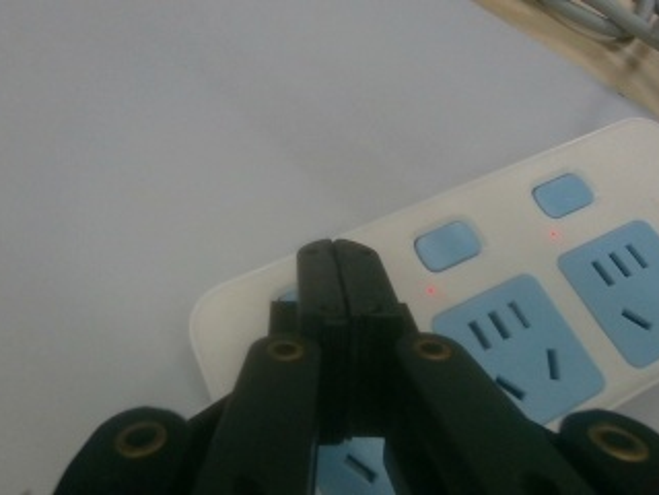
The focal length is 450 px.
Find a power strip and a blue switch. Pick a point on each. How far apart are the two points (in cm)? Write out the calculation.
Power strip: at (557, 262), depth: about 12.5 cm
Blue switch: at (563, 194), depth: about 13.5 cm
Offset in the image plane: about 2.2 cm
Depth offset = 13.5 - 12.5 = 1.0 cm
Straight-line distance = sqrt(offset in the image plane^2 + depth offset^2) = sqrt(2.2^2 + 1.0^2) = 2.4 cm
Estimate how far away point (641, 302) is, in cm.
12.2
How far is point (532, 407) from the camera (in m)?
0.110
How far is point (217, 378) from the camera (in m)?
0.110
